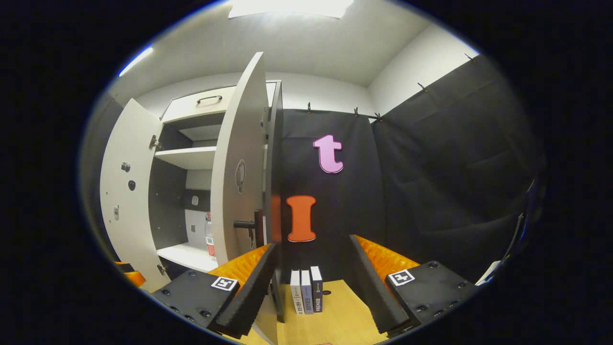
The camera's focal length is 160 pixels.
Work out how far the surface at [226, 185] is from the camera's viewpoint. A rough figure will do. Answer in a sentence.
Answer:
Looking through the camera, the surface at [226, 185] is about 0.16 m away.
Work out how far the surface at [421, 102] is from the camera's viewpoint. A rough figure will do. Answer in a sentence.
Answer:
Looking through the camera, the surface at [421, 102] is about 0.65 m away.
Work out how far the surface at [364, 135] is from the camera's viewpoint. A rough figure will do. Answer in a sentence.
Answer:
Looking through the camera, the surface at [364, 135] is about 0.99 m away.
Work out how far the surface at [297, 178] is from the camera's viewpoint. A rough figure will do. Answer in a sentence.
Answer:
Looking through the camera, the surface at [297, 178] is about 0.83 m away.
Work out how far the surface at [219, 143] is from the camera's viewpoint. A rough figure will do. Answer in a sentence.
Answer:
Looking through the camera, the surface at [219, 143] is about 0.15 m away.
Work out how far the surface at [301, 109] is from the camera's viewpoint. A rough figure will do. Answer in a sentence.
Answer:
Looking through the camera, the surface at [301, 109] is about 1.01 m away.
